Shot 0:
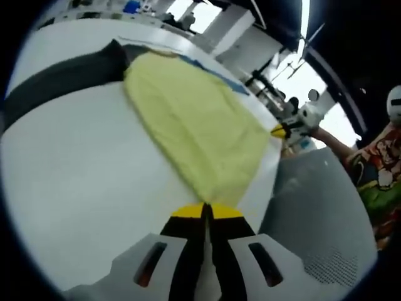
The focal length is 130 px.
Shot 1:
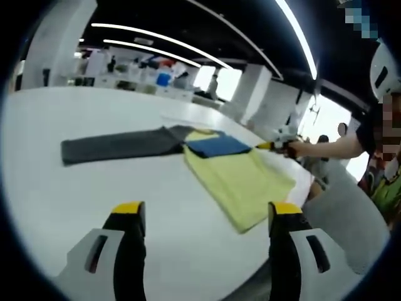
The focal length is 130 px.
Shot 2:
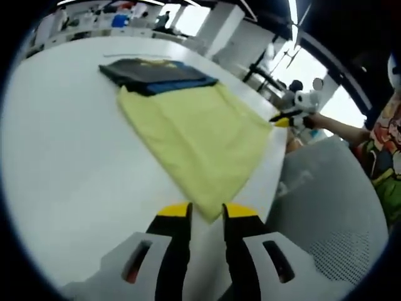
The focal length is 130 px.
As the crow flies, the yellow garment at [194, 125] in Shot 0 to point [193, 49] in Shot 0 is seventy-five centimetres.
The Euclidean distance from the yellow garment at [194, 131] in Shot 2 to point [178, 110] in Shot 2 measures five centimetres.
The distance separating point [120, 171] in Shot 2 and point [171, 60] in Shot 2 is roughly forty-five centimetres.
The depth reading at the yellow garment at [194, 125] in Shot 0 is twenty centimetres.
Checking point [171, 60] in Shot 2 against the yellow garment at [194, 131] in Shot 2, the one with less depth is the yellow garment at [194, 131] in Shot 2.
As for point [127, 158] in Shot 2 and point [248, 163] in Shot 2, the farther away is point [248, 163] in Shot 2.
